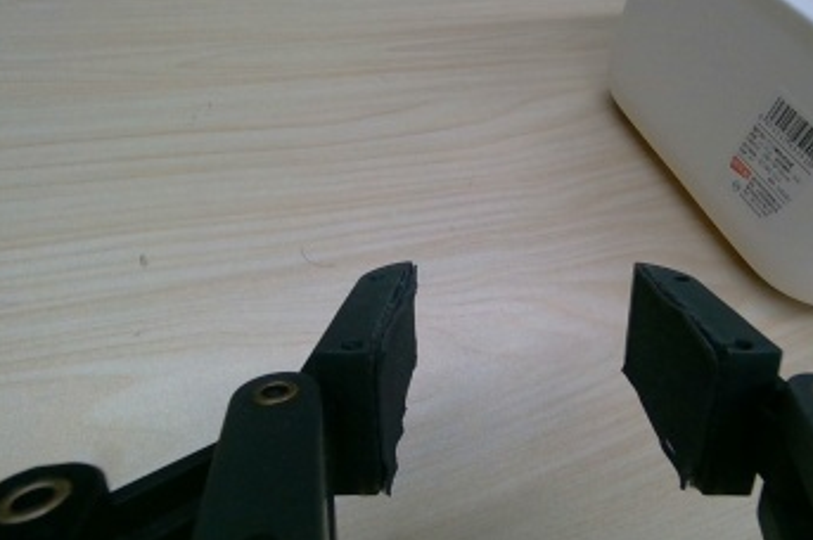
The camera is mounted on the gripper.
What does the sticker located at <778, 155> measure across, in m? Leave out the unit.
0.034

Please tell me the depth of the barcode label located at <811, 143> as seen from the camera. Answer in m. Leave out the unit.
0.156

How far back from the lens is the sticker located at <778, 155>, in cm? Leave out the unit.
16.7

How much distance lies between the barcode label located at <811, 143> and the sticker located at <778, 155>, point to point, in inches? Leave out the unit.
0.5

